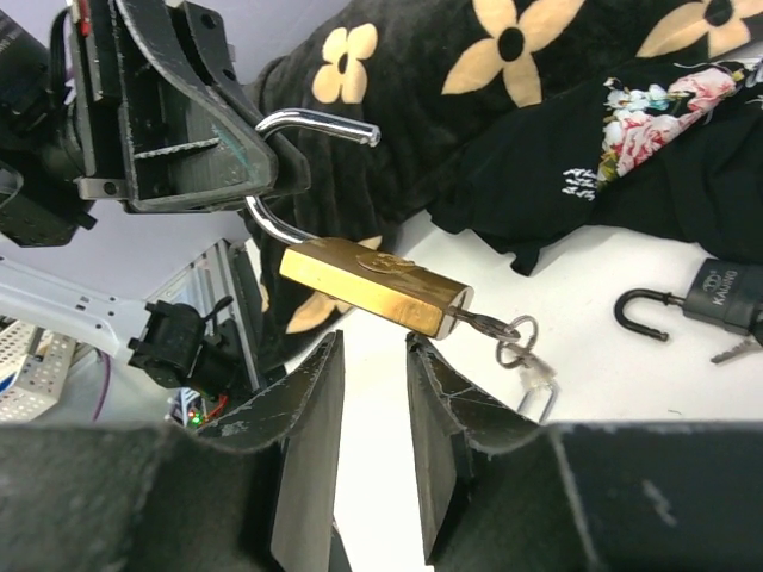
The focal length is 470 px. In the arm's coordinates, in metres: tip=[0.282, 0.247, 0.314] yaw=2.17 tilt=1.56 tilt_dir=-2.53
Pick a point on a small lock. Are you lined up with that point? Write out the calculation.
Small lock: pixel (414, 309)
Where the gripper would land if it went straight down: (557, 520)
Offset right in the image ≈ 0.018 m, ignoring height (the point only appears left of the landing spot because of the viewpoint)
Offset up in the image ≈ 0.003 m
Image right, in the arm's axes = (cos(yaw), sin(yaw)) = (cos(2.17), sin(2.17)) = (-0.564, 0.826)
Image up, in the arm's axes = (-sin(yaw), cos(yaw)) = (-0.826, -0.564)
Move = offset right × image right + offset up × image up = 0.018 × (-0.564, 0.826) + 0.003 × (-0.826, -0.564) = (-0.013, 0.013) m
Goal = tip + move = (0.282, 0.247) + (-0.013, 0.013) = (0.269, 0.260) m
Length of the move = √((-0.013)² + 0.013²) = 0.018 m
Lined up (within 0.02 m)? 0.018 < 0.02, so yes
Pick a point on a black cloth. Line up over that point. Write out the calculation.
Black cloth: pixel (546, 173)
Where the gripper would land if it went straight down: (557, 520)
Offset right in the image ≈ 0.072 m, ignoring height (the point only appears left of the landing spot because of the viewpoint)
Offset up in the image ≈ 0.281 m
Image right, in the arm's axes = (cos(yaw), sin(yaw)) = (cos(2.17), sin(2.17)) = (-0.564, 0.826)
Image up, in the arm's axes = (-sin(yaw), cos(yaw)) = (-0.826, -0.564)
Move = offset right × image right + offset up × image up = 0.072 × (-0.564, 0.826) + 0.281 × (-0.826, -0.564) = (-0.273, -0.099) m
Goal = tip + move = (0.282, 0.247) + (-0.273, -0.099) = (0.009, 0.148) m
Length of the move = √((-0.273)² + (-0.099)²) = 0.290 m
Already lined up (within 0.02 m)? 0.290 ≥ 0.02, so no
